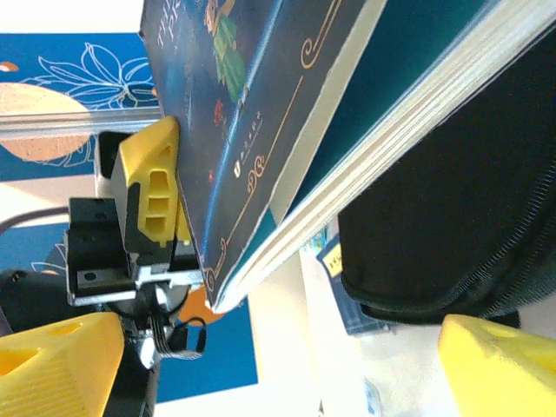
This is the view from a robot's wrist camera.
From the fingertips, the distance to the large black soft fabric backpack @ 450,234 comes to 6in.
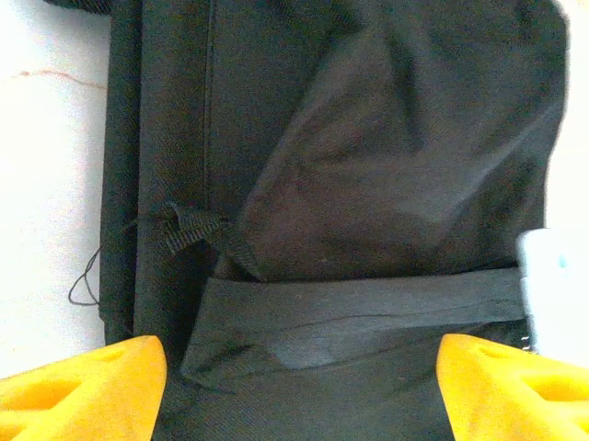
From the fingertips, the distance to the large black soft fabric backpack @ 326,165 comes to 3in.
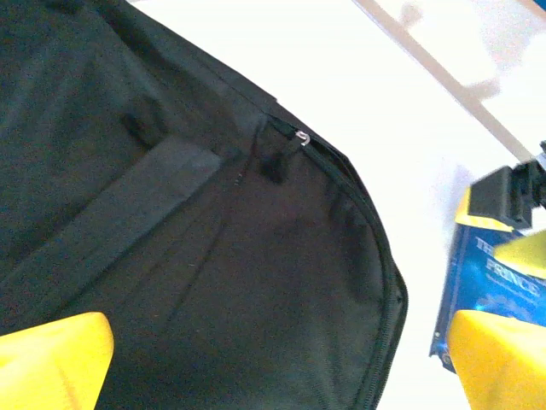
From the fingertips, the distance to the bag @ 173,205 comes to 6in.
